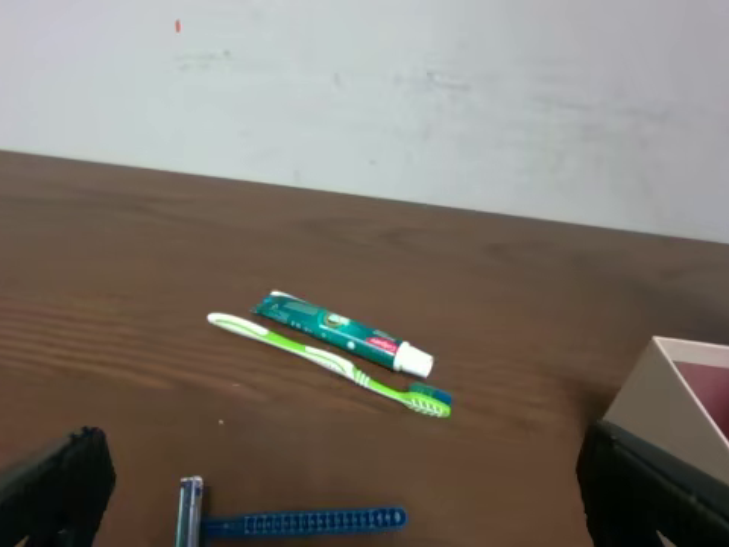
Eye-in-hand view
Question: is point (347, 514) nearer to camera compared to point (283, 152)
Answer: yes

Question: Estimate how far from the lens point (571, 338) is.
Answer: 42.8 cm

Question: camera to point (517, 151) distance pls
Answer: 58.9 cm

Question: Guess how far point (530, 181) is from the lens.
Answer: 60.9 cm

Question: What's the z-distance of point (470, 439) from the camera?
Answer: 31.5 cm

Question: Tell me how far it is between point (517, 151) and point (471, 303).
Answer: 23.5 cm

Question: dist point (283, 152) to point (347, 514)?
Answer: 44.2 cm

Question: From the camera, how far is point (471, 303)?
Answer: 45.0 cm

